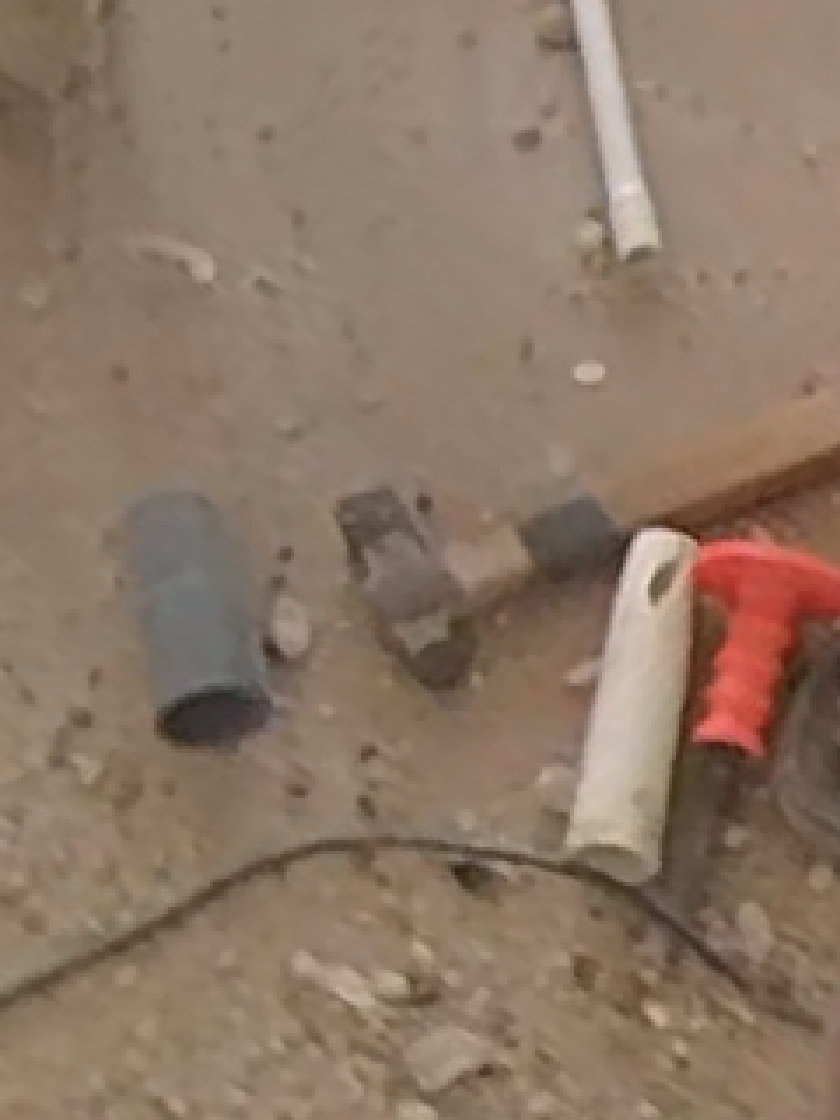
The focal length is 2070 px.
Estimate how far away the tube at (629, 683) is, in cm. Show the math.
Opposite edges: (677, 530), (608, 876)
True size ≈ 16.8 cm
Size in the image = sqrt((677 - 608)^2 + (876 - 530)^2) = 353 px
Distance = focal length * true size / size in the image = 2070 * 16.8 / 353 = 98.5 cm
